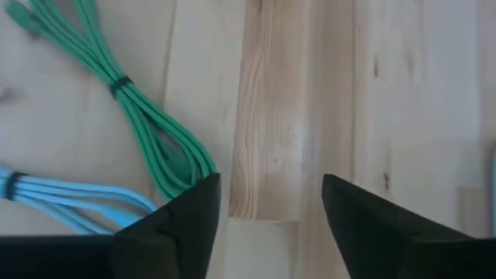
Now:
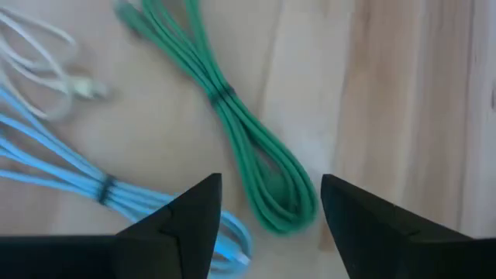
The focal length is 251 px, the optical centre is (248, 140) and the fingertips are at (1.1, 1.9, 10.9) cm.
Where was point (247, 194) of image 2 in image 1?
[150, 173]
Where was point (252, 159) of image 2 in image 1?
[153, 141]
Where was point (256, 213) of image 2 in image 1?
[159, 189]
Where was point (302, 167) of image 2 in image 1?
[204, 146]
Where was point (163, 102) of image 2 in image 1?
[66, 97]
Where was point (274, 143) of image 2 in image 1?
[176, 127]
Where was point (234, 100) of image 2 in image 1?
[132, 88]
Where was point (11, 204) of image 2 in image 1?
out of view
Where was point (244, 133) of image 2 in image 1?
[144, 118]
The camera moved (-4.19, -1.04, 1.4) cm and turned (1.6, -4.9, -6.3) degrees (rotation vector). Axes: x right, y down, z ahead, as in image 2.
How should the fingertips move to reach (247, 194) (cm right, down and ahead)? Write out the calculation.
Match in image 1: (150, 173)
Lens distortion: small
Without the rotation = (150, 173) rotated by (-1.6, 4.9, 6.3) degrees = (170, 170)
Disparity in x = 170 − 247 = -77 px
Pixels from centre = 170 − 248 = -78 px
Depth = (focal length × move right − pixels from centre × move ahead) ÷ disparity = (251 × (-4.19) − (-78) × 1.4) ÷ (-77) = (-1051.69 − (-109.2)) ÷ (-77) = -942.49 ÷ (-77) = 12.2 cm
Right of the camera = (x − centre x) × depth ÷ focal length = (247 − 248) × 12.2 ÷ 251 = 0.0 cm
Down from the camera = (y − centre y) × depth ÷ focal length = (194 − 140) × 12.2 ÷ 251 = 2.6 cm
From the fingertips = (right, down, depth) − fingertips = (0.0, 2.6, 12.2) − (1.1, 1.9, 10.9) = (-1.1, 0.7, 1.3) cm
Is that point where the fingertips would close? maybe
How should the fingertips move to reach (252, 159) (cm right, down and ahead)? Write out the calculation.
Match in image 1: (153, 141)
Lens distortion: small
Without the rotation = (153, 141) rotated by (-1.6, 4.9, 6.3) degrees = (177, 139)
Disparity in x = 177 − 252 = -75 px
Pixels from centre = 177 − 248 = -71 px
Depth = (focal length × move right − pixels from centre × move ahead) ÷ disparity = (251 × (-4.19) − (-71) × 1.4) ÷ (-75) = (-1051.69 − (-99.4)) ÷ (-75) = -952.29 ÷ (-75) = 12.7 cm
Right of the camera = (x − centre x) × depth ÷ focal length = (252 − 248) × 12.7 ÷ 251 = 0.2 cm
Down from the camera = (y − centre y) × depth ÷ focal length = (159 − 140) × 12.7 ÷ 251 = 1.0 cm
From the fingertips = (right, down, depth) − fingertips = (0.2, 1.0, 12.7) − (1.1, 1.9, 10.9) = (-0.9, -0.9, 1.8) cm
Is that point where the fingertips would close? no
